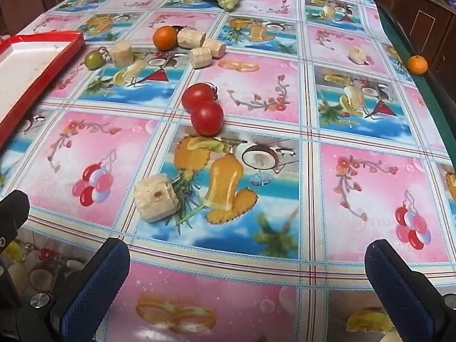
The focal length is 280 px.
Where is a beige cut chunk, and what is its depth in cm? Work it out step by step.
Pixel: (156, 200)
Endpoints: (146, 177), (163, 218)
Size in the image = sqrt((163 - 146)**2 + (218 - 177)**2) = 44 px
True size ~ 3.1 cm
Distance from the camera = focal length * true size / size in the image = 280 * 3.1 / 44 = 19.7 cm
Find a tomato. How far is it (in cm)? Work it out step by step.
Pixel: (199, 92)
Endpoints: (181, 103), (214, 87)
Size in the image = sqrt((214 - 181)**2 + (103 - 87)**2) = 37 px
True size ~ 3.7 cm
Distance from the camera = focal length * true size / size in the image = 280 * 3.7 / 37 = 28.0 cm
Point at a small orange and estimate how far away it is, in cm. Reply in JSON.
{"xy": [166, 36], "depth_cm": 34.5}
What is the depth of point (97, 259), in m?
0.085
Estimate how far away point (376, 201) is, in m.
0.231
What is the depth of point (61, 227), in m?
0.191
